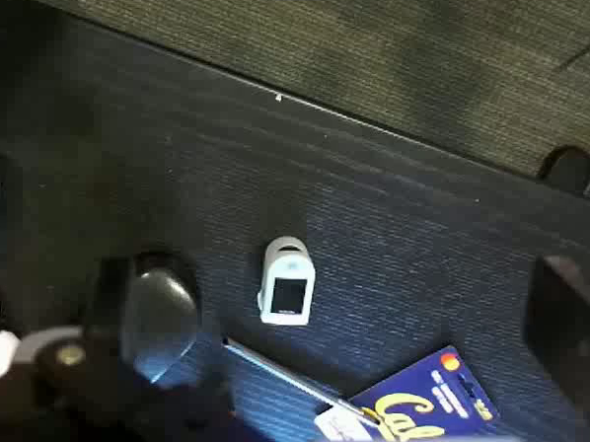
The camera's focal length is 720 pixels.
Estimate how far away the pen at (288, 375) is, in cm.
63.5
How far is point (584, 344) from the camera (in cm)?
13.8
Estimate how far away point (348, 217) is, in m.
0.550
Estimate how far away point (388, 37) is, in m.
1.433
